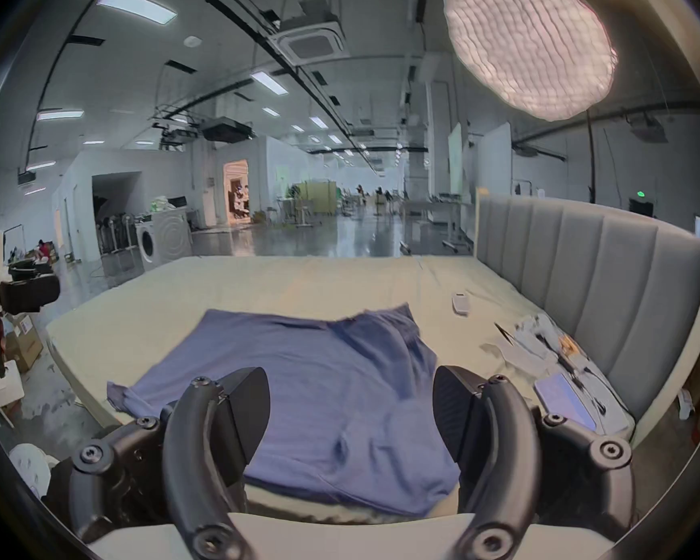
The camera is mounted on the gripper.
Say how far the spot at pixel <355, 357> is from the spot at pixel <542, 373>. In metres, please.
0.423 m.
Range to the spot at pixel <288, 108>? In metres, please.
5.865 m.
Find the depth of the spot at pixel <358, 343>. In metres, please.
0.507 m.
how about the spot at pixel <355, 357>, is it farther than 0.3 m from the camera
Yep.
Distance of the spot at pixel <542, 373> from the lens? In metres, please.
0.347 m.
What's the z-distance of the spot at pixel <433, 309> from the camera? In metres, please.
0.656 m.
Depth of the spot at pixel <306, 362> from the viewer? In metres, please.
0.463 m.
